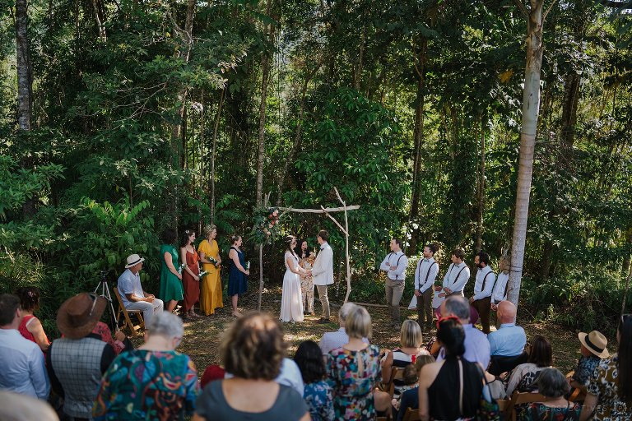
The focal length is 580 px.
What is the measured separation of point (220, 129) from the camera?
12430 millimetres

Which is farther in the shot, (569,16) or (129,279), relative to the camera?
(569,16)

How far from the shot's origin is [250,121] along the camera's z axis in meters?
12.6

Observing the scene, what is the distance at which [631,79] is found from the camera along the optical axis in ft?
30.8

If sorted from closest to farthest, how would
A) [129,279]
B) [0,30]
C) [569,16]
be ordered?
[129,279], [569,16], [0,30]

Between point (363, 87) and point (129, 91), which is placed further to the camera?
point (363, 87)

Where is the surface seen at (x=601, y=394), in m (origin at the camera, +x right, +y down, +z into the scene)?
(1.87, 1.20, 3.79)

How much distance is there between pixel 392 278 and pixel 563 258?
3305 mm

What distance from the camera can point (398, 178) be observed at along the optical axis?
11000 mm

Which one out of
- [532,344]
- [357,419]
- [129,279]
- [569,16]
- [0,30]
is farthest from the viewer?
[0,30]

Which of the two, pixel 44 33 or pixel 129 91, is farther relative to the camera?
pixel 44 33

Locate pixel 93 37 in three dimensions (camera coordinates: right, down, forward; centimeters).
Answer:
(-390, -304, 1014)

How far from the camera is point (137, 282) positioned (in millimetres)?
7926

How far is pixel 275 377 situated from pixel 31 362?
2.05m

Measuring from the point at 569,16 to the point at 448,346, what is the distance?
27.1 feet

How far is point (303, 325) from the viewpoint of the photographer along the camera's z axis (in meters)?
9.19

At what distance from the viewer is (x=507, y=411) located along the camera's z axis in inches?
179

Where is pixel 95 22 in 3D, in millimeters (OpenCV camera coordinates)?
(-3884, -3305, 10172)

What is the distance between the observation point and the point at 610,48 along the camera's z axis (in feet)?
30.1

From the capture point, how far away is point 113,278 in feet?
28.3

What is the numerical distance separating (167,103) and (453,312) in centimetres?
706

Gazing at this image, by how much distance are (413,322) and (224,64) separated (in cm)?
551

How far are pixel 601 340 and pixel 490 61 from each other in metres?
5.75
